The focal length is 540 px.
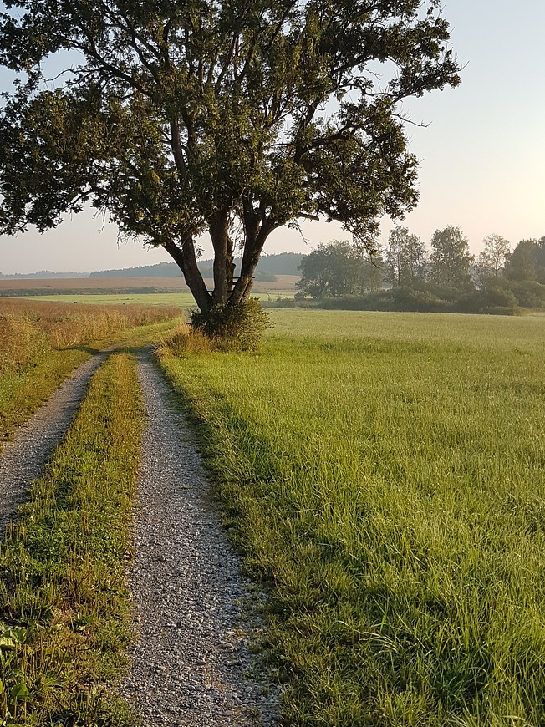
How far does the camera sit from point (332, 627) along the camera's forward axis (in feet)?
13.8

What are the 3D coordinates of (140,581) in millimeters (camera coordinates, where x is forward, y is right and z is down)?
(5069, -1241, 2034)

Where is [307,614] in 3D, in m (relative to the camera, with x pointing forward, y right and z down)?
(4.38, 0.26, 1.97)

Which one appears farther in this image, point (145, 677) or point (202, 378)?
point (202, 378)

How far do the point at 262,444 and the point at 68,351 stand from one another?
16.3m

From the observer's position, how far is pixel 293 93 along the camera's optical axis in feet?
69.8

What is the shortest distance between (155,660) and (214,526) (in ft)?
8.02

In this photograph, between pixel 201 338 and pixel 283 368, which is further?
pixel 201 338

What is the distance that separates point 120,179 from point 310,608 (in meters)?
17.9

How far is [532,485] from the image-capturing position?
7.21 metres

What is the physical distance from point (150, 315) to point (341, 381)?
36616 mm

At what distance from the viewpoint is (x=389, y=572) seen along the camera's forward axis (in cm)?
479

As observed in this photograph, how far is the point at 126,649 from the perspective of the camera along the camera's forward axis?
4056 mm

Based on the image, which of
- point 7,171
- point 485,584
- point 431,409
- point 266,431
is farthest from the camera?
point 7,171

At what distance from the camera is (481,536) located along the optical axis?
5.61 meters

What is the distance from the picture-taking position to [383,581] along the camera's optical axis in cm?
472

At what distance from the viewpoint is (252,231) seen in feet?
77.7

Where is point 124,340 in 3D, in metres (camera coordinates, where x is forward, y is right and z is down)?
(29.64, -8.28, -1.28)

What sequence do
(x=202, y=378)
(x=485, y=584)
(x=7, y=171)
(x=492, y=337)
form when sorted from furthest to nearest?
(x=492, y=337), (x=7, y=171), (x=202, y=378), (x=485, y=584)

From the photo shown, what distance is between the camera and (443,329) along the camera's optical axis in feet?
135

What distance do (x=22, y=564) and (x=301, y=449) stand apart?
4.39 meters

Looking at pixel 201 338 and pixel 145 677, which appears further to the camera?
pixel 201 338

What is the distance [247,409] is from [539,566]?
6.89 metres
